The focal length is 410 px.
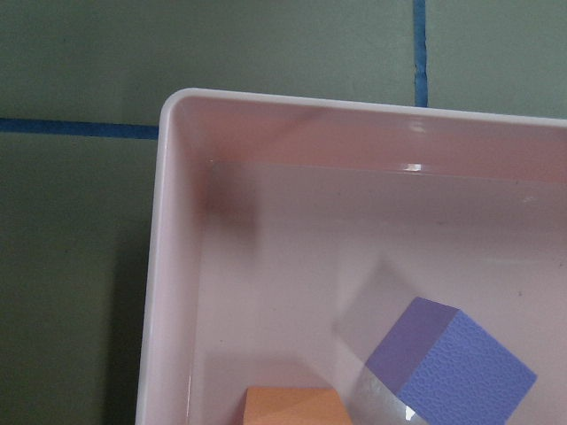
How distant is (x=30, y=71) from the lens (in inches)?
11.59

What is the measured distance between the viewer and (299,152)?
274 mm

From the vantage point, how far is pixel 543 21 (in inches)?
12.99

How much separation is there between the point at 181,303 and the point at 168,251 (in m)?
0.046

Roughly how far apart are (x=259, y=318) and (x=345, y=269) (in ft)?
0.229

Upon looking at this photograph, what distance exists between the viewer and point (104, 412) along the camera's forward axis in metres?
0.276

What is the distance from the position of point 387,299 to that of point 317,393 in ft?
0.265

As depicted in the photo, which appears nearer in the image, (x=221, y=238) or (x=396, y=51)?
(x=221, y=238)

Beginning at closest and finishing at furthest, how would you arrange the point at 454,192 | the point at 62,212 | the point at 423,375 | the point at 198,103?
the point at 198,103, the point at 423,375, the point at 62,212, the point at 454,192

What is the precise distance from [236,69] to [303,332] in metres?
0.197

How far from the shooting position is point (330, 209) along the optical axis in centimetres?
29.8

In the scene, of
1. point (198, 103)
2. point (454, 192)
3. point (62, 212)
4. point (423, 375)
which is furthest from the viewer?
point (454, 192)

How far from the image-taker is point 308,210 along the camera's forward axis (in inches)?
11.69

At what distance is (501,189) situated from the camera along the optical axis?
310 millimetres

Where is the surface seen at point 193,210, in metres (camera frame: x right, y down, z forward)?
(-0.057, -0.003, 0.259)

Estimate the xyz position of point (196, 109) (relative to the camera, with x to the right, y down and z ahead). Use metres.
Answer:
(-0.044, -0.054, 0.209)

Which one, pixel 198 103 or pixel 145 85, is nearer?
pixel 198 103

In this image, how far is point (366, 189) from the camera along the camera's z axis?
0.302 metres

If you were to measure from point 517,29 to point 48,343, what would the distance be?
0.421 m

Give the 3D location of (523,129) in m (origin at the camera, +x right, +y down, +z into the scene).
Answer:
(0.126, -0.045, 0.217)

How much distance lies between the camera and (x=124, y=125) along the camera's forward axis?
29.5cm

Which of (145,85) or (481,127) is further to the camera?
(145,85)

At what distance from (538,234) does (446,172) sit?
0.086 metres
